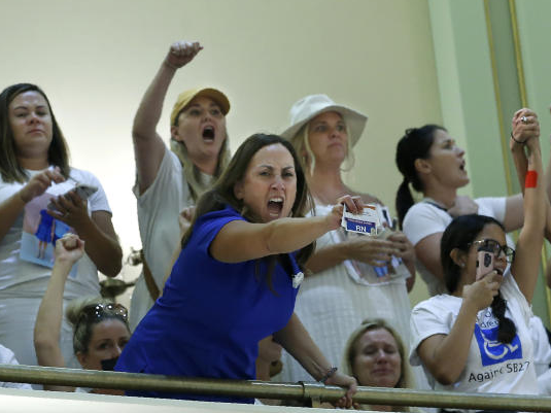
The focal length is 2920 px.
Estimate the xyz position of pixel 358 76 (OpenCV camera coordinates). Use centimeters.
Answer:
(45, -70, 1576)

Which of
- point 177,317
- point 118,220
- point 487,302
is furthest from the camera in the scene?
point 118,220

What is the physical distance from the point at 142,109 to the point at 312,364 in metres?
2.34

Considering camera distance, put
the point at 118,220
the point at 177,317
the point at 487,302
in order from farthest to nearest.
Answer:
the point at 118,220 → the point at 487,302 → the point at 177,317

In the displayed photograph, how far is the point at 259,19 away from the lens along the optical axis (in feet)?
51.4

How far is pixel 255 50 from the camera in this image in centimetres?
1555

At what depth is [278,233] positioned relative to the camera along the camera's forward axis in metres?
7.06

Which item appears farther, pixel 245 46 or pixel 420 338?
pixel 245 46

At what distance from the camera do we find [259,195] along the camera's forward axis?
784 cm

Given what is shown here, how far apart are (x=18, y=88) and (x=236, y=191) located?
9.70 feet

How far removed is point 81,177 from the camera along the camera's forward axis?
1082 centimetres

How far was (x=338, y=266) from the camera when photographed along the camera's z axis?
10211mm

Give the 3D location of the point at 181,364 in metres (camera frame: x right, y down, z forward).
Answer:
(-0.25, 0.42, 7.71)

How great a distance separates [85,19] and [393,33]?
1.89m

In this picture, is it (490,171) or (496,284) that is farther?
(490,171)

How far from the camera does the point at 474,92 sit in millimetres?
15540

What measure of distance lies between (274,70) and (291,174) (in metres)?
7.63

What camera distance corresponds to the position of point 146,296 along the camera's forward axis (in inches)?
419

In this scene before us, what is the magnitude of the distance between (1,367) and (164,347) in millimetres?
529

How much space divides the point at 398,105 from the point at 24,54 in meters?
2.21

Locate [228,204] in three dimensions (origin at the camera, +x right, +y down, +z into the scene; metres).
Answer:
(-0.13, -0.01, 7.78)

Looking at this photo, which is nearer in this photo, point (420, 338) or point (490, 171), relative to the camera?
point (420, 338)

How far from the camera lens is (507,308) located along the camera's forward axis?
9.36 metres
